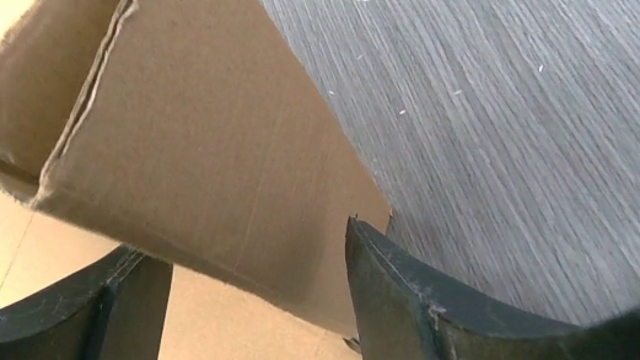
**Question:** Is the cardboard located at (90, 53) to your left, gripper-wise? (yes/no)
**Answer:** yes

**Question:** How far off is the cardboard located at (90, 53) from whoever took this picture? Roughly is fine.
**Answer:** ~8 centimetres

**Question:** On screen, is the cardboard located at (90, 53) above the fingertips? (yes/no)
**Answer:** yes

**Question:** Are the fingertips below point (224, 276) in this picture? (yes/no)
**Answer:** no

